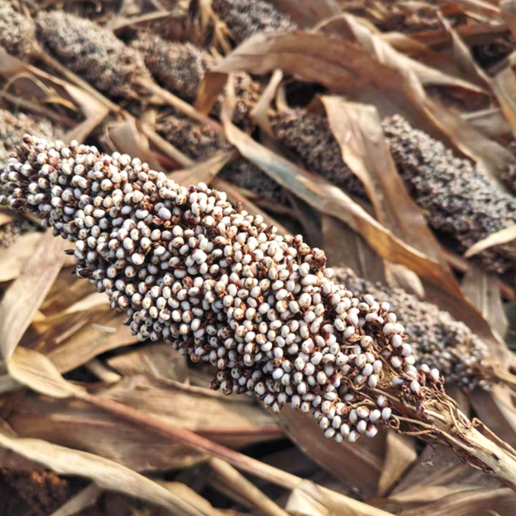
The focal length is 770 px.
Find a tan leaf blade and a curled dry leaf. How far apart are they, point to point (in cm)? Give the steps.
Tan leaf blade: at (333, 204), depth ≈ 34.2 cm
Curled dry leaf: at (398, 206), depth ≈ 34.6 cm
Offset in the image plane ≈ 3.0 cm
Depth offset = 34.6 − 34.2 = 0.4 cm
Distance = √(offset in the image plane² + depth offset²) = √(3.0² + 0.4²) = 3.0 cm
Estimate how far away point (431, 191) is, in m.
0.341
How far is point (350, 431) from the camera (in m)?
0.252
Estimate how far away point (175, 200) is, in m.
0.252
